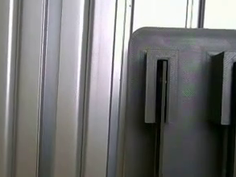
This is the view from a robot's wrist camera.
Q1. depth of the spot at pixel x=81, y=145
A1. 18.1 cm

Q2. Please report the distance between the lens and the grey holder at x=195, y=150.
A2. 17.0 cm

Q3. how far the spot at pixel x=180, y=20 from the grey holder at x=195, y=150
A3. 7.2 cm

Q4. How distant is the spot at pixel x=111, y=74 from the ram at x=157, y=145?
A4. 4.8 cm

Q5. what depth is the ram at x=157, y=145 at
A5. 16.4 cm

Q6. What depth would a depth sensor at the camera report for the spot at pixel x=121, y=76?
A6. 18.0 cm

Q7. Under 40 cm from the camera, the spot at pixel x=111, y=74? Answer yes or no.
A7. Yes

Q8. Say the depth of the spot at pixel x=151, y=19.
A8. 17.9 cm

